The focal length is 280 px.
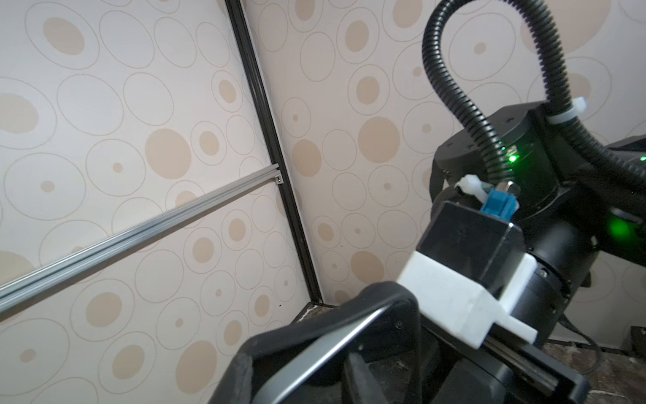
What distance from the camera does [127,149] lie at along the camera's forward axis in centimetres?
53.6

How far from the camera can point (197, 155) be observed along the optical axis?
0.667m

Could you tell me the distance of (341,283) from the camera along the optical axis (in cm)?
92.1

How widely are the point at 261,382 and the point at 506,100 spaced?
64.5cm

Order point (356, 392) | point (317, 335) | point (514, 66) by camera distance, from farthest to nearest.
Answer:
point (514, 66)
point (317, 335)
point (356, 392)

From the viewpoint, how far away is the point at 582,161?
0.191m

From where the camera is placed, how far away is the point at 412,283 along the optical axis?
0.401ft

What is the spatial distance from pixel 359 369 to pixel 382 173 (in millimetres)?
677

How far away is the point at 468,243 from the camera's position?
118 millimetres

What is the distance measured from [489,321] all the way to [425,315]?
2.6 cm

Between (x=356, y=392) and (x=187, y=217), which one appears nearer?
(x=356, y=392)

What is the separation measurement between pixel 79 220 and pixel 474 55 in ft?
2.558

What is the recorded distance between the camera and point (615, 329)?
60.1 cm

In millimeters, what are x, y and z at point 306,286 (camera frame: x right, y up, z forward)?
(-60, -271, 970)

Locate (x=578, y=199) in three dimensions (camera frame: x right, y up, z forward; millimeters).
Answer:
(164, 2, 202)

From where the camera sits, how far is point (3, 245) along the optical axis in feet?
1.246

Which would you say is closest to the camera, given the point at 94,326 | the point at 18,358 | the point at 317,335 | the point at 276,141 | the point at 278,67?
the point at 317,335

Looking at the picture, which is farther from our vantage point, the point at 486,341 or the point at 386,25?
the point at 386,25

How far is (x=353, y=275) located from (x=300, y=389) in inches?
32.51

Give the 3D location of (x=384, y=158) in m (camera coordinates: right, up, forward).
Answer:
(0.146, 0.100, 0.722)

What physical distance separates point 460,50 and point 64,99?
73.4 centimetres

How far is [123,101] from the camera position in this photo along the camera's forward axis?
21.15 inches
